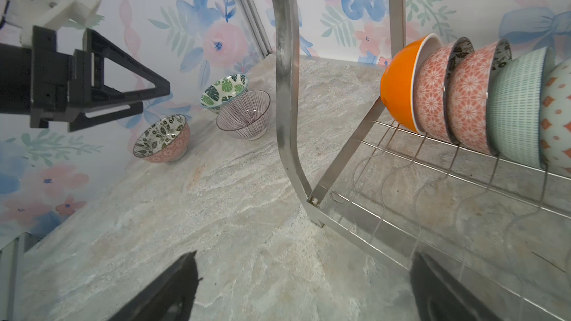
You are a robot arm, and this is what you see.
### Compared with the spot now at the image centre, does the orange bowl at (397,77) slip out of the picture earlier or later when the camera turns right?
later

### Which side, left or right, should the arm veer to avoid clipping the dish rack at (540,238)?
left

